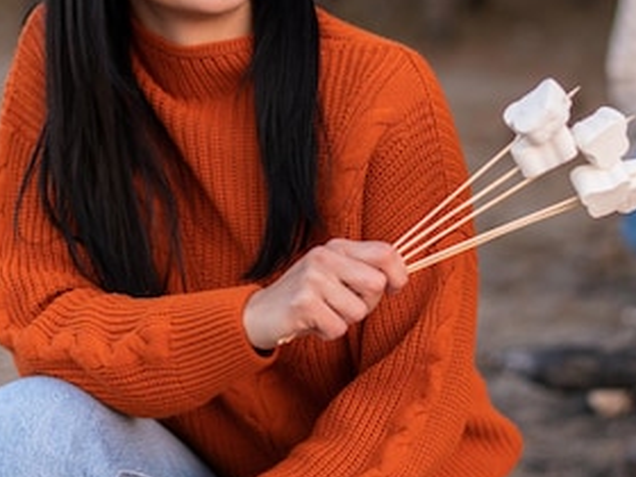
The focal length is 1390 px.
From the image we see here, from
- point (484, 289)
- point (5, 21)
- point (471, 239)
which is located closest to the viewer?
point (471, 239)

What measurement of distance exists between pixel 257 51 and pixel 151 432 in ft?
1.88

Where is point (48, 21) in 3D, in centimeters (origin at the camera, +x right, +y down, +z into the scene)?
(-39, -32, 208)

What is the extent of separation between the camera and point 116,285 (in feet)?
6.79

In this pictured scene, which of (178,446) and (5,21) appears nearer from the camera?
(178,446)

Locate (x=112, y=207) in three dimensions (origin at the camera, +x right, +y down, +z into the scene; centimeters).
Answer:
(-30, -4, 204)

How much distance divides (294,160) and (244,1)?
0.26 metres

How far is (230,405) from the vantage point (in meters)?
2.08

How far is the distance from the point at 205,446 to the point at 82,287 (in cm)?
32

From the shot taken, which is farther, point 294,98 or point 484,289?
point 484,289

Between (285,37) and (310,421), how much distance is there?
58 centimetres

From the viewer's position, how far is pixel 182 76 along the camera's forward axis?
2098 millimetres

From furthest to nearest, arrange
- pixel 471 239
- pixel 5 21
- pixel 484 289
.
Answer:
pixel 5 21, pixel 484 289, pixel 471 239

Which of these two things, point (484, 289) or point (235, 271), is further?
point (484, 289)

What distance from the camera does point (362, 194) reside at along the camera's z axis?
2.02m

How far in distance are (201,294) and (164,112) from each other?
1.10 feet

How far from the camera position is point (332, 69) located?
81.6 inches

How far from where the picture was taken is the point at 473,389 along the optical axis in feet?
6.77

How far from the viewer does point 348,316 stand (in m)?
1.75

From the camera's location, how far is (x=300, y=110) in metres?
2.02

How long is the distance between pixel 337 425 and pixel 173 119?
0.51m

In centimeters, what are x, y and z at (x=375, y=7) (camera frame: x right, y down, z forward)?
(55, -219, 1318)

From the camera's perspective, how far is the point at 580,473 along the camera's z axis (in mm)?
3428
